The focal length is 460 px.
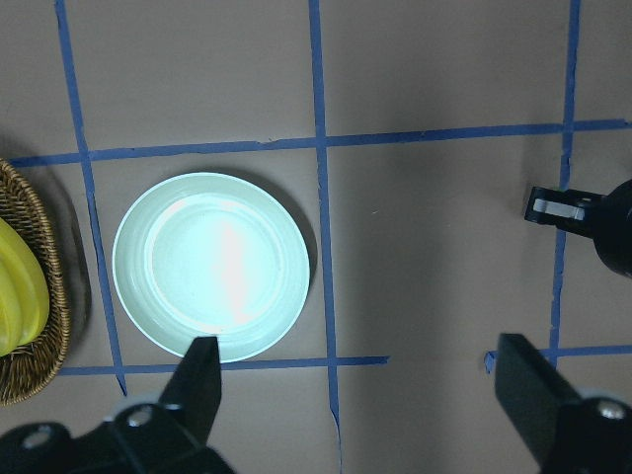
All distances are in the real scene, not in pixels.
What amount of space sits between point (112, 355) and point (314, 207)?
0.28 meters

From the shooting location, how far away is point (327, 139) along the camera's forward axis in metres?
0.45

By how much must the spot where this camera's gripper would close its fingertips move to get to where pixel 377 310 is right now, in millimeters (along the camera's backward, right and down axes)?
(-331, 46, 41)

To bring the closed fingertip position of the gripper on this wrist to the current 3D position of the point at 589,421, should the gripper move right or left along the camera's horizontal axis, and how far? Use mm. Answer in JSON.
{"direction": "right", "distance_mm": 45}

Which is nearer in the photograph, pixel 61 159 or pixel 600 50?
pixel 600 50

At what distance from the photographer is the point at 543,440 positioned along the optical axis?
4.49 inches

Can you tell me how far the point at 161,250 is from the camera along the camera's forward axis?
47.3 centimetres

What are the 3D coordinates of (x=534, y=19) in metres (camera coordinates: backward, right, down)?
(-0.421, 0.193, -0.198)

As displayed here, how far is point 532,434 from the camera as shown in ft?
0.39

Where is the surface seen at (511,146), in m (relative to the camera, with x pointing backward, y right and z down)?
(-0.448, 0.182, -0.086)

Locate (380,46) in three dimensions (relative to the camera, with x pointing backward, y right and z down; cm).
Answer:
(-42.9, 5.3, -17.5)

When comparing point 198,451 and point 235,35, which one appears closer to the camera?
point 198,451

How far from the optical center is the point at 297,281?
0.47 m

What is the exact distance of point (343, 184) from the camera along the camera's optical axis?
0.46m

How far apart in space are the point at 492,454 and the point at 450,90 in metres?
0.41

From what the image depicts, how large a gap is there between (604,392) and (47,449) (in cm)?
56.7

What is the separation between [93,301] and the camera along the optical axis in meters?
0.50

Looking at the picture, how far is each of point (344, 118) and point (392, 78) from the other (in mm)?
58

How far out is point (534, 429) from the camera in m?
0.12

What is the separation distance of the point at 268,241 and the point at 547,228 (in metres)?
0.28

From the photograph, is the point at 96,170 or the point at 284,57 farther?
the point at 96,170

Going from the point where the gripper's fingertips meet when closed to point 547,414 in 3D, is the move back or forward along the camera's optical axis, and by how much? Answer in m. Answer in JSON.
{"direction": "back", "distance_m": 0.047}

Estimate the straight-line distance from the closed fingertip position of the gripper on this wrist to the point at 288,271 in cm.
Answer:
31.5

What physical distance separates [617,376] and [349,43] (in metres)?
0.45

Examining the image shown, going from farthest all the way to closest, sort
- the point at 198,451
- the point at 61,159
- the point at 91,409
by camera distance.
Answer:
1. the point at 91,409
2. the point at 61,159
3. the point at 198,451

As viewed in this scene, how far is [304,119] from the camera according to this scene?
1.464ft

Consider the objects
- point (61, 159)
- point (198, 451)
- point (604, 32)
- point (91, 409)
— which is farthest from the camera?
point (91, 409)
